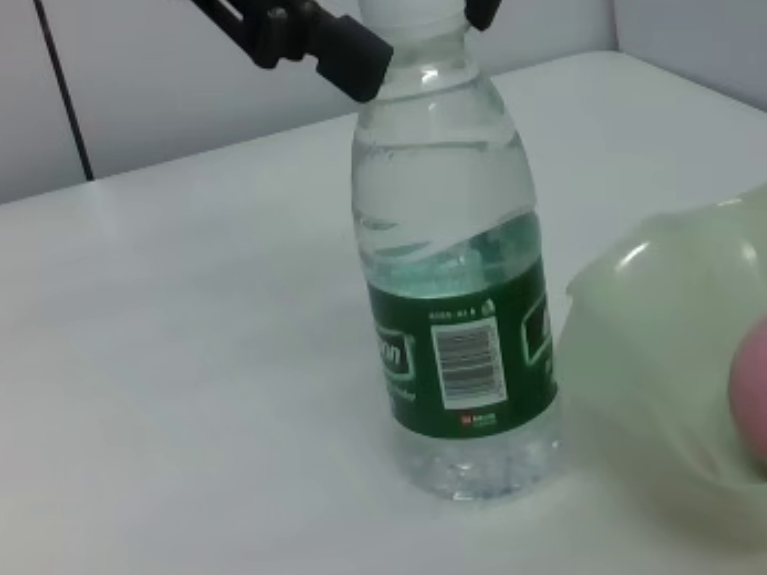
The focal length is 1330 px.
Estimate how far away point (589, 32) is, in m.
0.93
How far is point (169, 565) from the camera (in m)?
0.45
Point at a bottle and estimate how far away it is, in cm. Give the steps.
Pixel: (443, 178)
Endpoints: (359, 242), (537, 221)
Apparent size = √((537 - 359)² + (242 - 221)²) = 179 px
Real size ≈ 5.8 cm
Distance = focal length · real size / apparent size = 1330 · 5.8 / 179 = 43.1 cm
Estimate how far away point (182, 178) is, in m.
0.80
